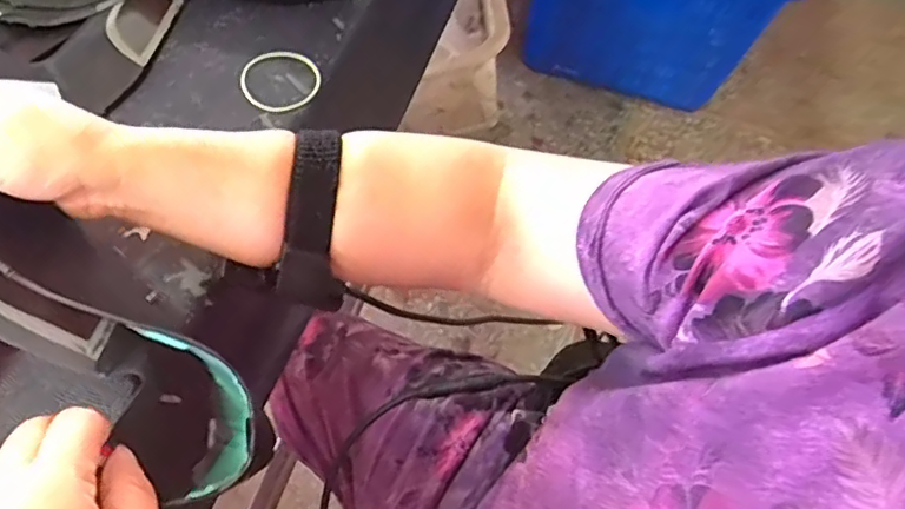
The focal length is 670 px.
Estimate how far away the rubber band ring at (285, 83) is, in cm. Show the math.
Endpoints: (238, 83), (321, 83)
Real span ≈ 5.4 cm
Span in pixels = 321 − 238 = 83 px
Depth = focal length × real span ÷ span in pixels = 670 × 5.4 ÷ 83 = 43.6 cm
